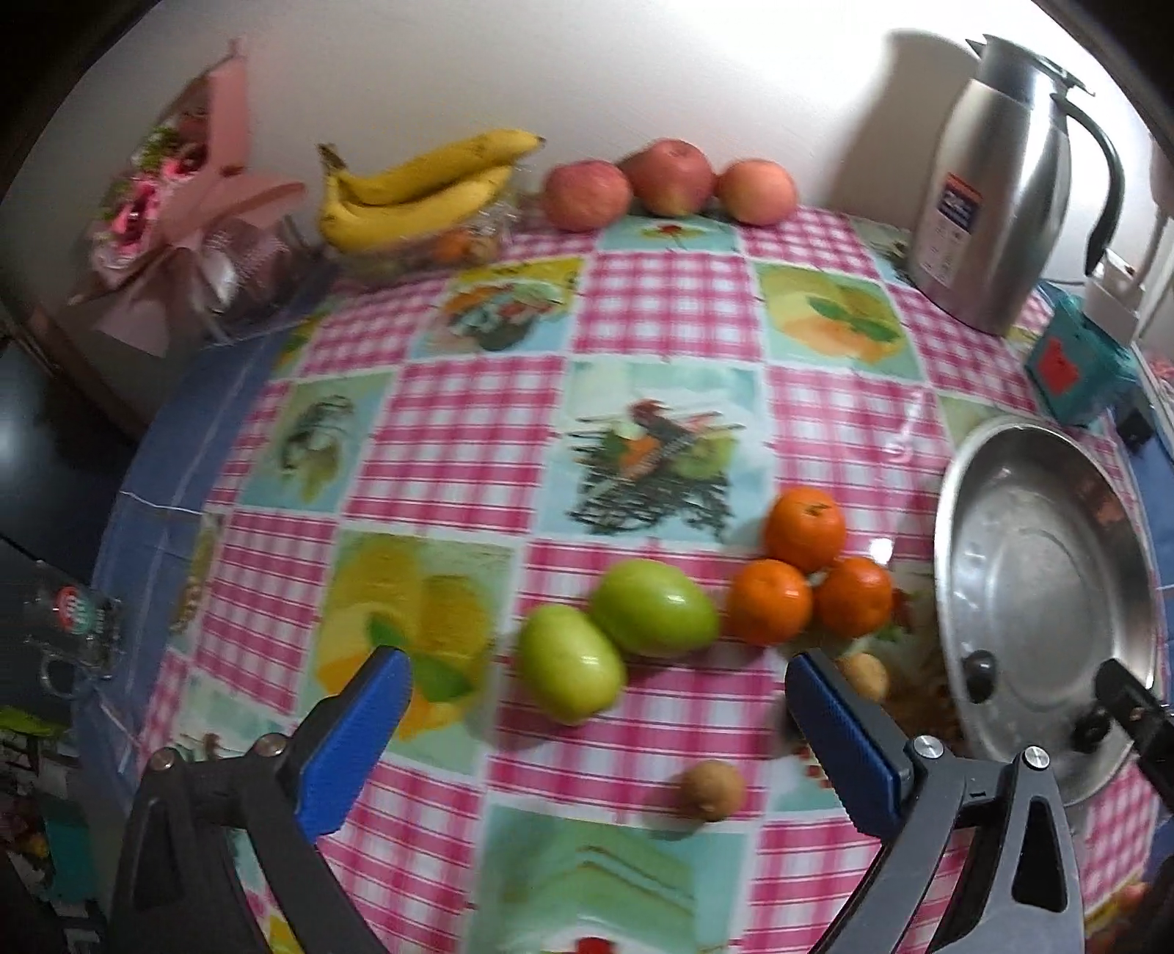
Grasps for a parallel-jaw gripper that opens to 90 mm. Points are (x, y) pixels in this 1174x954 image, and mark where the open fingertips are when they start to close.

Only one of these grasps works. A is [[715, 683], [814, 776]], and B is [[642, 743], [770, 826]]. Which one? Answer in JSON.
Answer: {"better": "B", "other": "misses"}

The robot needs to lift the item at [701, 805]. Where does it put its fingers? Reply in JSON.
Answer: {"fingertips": [[666, 816], [753, 753]]}

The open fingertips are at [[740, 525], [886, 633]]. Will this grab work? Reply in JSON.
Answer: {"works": true}

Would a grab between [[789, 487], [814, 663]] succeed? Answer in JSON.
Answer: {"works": true}

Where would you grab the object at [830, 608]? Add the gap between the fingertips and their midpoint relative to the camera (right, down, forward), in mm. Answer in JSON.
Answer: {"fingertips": [[739, 526], [884, 636]], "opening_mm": 90, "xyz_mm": [101, 30, 189]}

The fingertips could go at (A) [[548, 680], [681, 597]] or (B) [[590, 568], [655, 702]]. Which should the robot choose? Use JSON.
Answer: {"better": "B", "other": "too_narrow"}

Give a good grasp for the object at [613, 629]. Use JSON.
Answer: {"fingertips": [[580, 575], [654, 707]]}

